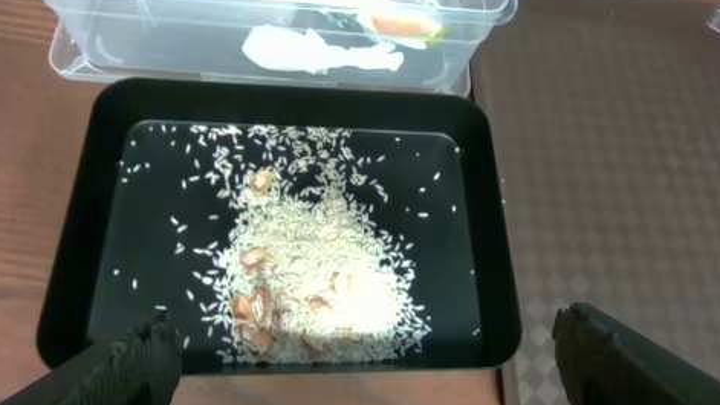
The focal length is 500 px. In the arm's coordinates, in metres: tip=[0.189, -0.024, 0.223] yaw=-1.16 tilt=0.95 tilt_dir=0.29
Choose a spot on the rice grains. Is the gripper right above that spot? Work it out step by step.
Rice grains: at (315, 280)
Going straight down, the gripper lands at: (295, 390)
Gap right in the image: about 0.008 m
Gap up in the image: about 0.065 m
Image right, in the arm's axes = (cos(yaw), sin(yaw)) = (cos(-1.16), sin(-1.16)) = (0.399, -0.917)
Image up, in the arm's axes = (-sin(yaw), cos(yaw)) = (0.917, 0.399)
Move = gap right * image right + gap up * image up = 0.008 * (0.399, -0.917) + 0.065 * (0.917, 0.399) = (0.063, 0.019) m
Target = tip + move = (0.189, -0.024) + (0.063, 0.019) = (0.252, -0.005) m
Distance to move = sqrt(0.063^2 + 0.019^2) = 0.066 m
Lined up (within 0.02 m)? 0.066 >= 0.02, so no
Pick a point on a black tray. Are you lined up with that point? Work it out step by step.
Black tray: at (77, 265)
Going straight down, the gripper lands at: (295, 390)
Gap right in the image: about -0.135 m
Gap up in the image: about 0.064 m
Image right, in the arm's axes = (cos(yaw), sin(yaw)) = (cos(-1.16), sin(-1.16)) = (0.399, -0.917)
Image up, in the arm's axes = (-sin(yaw), cos(yaw)) = (0.917, 0.399)
Move = gap right * image right + gap up * image up = -0.135 * (0.399, -0.917) + 0.064 * (0.917, 0.399) = (0.005, 0.149) m
Target = tip + move = (0.189, -0.024) + (0.005, 0.149) = (0.194, 0.125) m
Distance to move = sqrt(0.005^2 + 0.149^2) = 0.149 m
Lined up (within 0.02 m)? 0.149 >= 0.02, so no
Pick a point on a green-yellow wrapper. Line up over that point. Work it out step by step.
Green-yellow wrapper: at (398, 22)
Going straight down, the gripper lands at: (295, 390)
Gap right in the image: about 0.048 m
Gap up in the image: about 0.215 m
Image right, in the arm's axes = (cos(yaw), sin(yaw)) = (cos(-1.16), sin(-1.16)) = (0.399, -0.917)
Image up, in the arm's axes = (-sin(yaw), cos(yaw)) = (0.917, 0.399)
Move = gap right * image right + gap up * image up = 0.048 * (0.399, -0.917) + 0.215 * (0.917, 0.399) = (0.216, 0.042) m
Target = tip + move = (0.189, -0.024) + (0.216, 0.042) = (0.405, 0.018) m
Distance to move = sqrt(0.216^2 + 0.042^2) = 0.220 m
Lined up already (within 0.02 m)? 0.220 >= 0.02, so no
